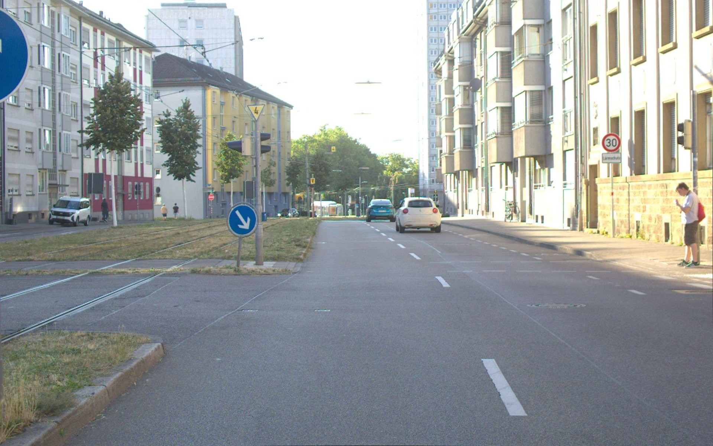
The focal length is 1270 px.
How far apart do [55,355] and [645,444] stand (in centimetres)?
540

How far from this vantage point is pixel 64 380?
943 cm

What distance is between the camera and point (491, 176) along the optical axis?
7809 cm

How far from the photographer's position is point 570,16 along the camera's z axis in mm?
49757

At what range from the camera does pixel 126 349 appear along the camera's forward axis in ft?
36.5

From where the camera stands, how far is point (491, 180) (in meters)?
77.5

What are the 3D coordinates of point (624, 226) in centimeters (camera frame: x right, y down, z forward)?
(868, 26, 4081)

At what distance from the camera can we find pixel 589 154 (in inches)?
1822

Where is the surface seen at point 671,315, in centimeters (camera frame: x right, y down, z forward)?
(401, 121, 1604)

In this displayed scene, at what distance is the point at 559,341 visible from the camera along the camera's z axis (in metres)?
13.2

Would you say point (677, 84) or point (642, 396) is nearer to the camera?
point (642, 396)

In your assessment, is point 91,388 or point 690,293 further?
point 690,293

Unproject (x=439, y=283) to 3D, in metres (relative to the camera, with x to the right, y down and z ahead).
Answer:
(1.48, 1.11, 22.03)

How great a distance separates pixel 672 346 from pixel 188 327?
17.1 feet

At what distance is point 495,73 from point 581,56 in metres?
28.5

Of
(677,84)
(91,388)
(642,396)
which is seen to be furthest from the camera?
(677,84)

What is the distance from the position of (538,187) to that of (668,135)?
23442mm

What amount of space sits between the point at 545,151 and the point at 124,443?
154 ft

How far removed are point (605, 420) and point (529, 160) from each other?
5360 centimetres

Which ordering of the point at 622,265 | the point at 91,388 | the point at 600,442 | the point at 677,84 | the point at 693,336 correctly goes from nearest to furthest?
the point at 600,442 → the point at 91,388 → the point at 693,336 → the point at 622,265 → the point at 677,84

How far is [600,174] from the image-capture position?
147ft

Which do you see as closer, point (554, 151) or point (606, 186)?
point (606, 186)

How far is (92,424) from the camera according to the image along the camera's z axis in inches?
322
